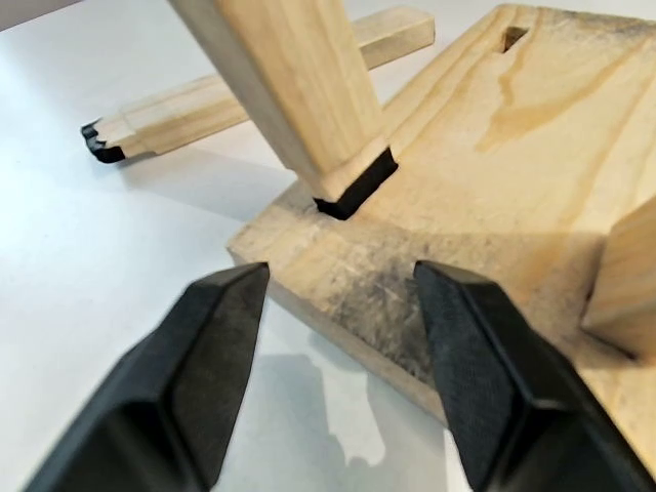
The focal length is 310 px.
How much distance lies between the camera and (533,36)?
17.9 centimetres

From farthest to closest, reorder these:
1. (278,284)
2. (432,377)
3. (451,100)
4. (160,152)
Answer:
(160,152) → (451,100) → (278,284) → (432,377)

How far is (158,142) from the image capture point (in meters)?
0.206

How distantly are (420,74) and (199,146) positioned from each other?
0.148m

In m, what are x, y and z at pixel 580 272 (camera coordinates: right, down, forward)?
(0.077, 0.003, 0.096)

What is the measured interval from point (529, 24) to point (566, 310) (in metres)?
0.192

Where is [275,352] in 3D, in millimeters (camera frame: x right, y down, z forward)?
(-23, 37, 126)

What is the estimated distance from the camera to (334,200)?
4.63 inches

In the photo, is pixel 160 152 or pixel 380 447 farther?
pixel 160 152

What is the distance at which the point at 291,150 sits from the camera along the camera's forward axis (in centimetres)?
10.5

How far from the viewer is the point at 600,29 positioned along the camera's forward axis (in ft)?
0.567

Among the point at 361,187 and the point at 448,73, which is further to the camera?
the point at 448,73

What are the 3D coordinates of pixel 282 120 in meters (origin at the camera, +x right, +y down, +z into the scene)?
(-0.015, -0.042, 0.092)

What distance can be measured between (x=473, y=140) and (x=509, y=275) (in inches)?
2.73

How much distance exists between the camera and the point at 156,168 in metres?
0.205

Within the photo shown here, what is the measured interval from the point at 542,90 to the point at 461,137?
52 mm

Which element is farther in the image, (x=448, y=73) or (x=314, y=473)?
(x=448, y=73)

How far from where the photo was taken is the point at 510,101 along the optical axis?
149 mm

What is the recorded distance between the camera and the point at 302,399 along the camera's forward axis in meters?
0.116

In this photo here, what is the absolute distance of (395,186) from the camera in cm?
13.0

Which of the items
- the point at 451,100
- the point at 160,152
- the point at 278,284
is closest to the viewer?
the point at 278,284

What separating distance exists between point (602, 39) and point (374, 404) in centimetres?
22.6
